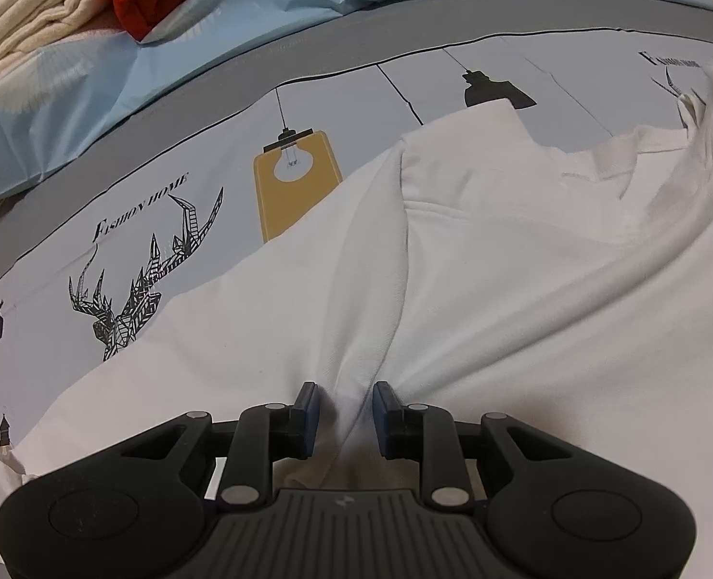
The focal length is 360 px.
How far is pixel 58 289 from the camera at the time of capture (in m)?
0.273

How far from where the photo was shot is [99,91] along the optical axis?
1.228 ft

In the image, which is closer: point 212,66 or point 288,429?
point 288,429

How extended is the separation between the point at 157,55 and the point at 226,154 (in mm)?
323

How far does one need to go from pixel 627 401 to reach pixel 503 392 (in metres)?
0.063

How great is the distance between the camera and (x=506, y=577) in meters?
0.037

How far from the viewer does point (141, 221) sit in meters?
0.271

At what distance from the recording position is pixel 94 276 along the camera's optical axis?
0.261 m

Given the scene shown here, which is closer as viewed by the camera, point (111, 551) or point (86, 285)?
point (111, 551)

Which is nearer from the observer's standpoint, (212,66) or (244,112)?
(244,112)

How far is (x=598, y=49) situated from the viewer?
25.0cm

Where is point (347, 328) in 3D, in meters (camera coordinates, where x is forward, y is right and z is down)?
(0.156, -0.004, 0.017)

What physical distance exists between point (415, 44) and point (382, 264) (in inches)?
10.83

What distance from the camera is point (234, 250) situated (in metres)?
0.228

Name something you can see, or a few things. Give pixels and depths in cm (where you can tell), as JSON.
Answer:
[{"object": "black lamp", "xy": [494, 91]}, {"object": "cream knit", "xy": [16, 26]}, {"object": "red garment", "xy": [146, 1]}, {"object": "yellow hanging lamp", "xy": [295, 180], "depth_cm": 24.2}, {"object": "printed sheet", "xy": [164, 213], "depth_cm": 26.6}, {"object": "black geometric stag", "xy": [136, 290], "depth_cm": 23.7}]

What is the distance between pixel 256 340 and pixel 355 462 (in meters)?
0.076

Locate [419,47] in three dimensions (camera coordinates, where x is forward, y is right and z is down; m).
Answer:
(0.294, 0.062, -0.239)

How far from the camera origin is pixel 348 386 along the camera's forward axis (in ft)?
0.478
